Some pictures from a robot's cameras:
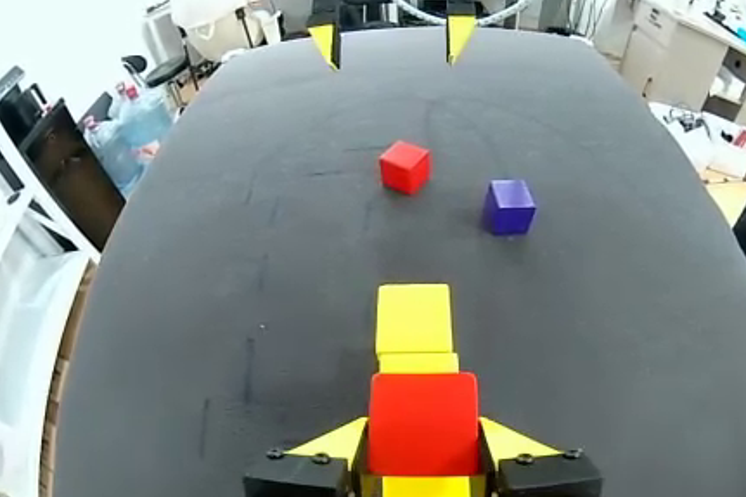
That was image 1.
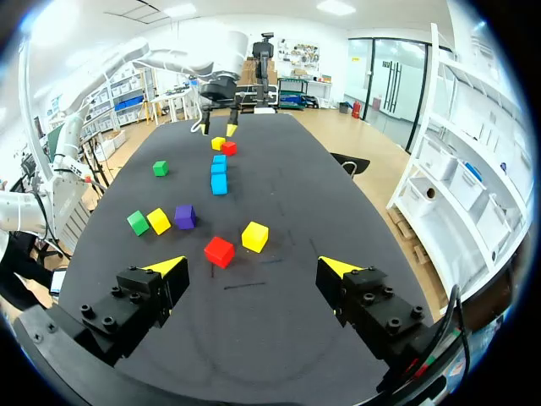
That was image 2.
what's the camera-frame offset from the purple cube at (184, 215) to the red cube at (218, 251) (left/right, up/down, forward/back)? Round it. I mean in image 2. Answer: Right by 7 centimetres; down by 4 centimetres; back by 5 centimetres.
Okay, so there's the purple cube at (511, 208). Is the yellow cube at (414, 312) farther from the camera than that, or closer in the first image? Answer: Closer.
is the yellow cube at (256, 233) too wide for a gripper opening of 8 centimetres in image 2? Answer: No.
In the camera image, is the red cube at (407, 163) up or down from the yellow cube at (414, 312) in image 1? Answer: Up.
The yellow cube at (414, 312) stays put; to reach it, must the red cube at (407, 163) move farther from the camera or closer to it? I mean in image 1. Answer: Closer.
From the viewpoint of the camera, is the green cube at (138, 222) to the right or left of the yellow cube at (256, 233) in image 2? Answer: Left.
